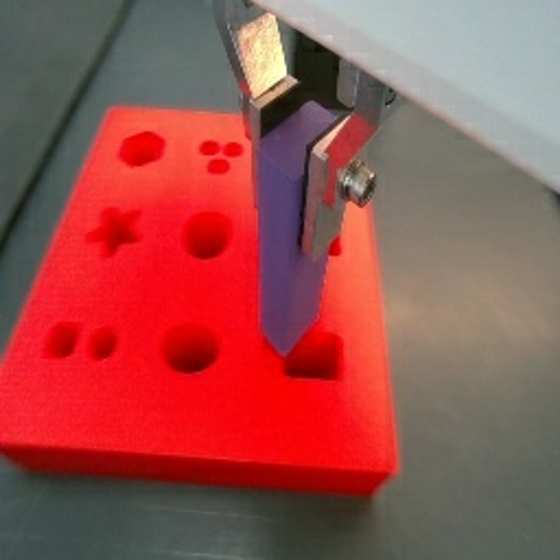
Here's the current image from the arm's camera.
What's the depth to the surface at <331, 158>, in centimeters?
=> Looks like 11.2 centimetres.
Report the depth value at the surface at <502, 390>. In centimeters, please.
=> 26.0 centimetres, roughly.
Find the distance between the surface at <82, 108> and the camera. In centimeters, please.
=> Its depth is about 39.8 centimetres.
distance camera the surface at <397, 189>
In centimeters, please.
=> Approximately 35.6 centimetres.
Tell me how far it is between the surface at <502, 390> and the surface at <397, 189>. In centimeters, please.
=> 17.2 centimetres or so.
I'd like to know how much farther the surface at <193, 73> is than the surface at <79, 370> from where the camera is. In centimeters, please.
=> by 23.9 centimetres
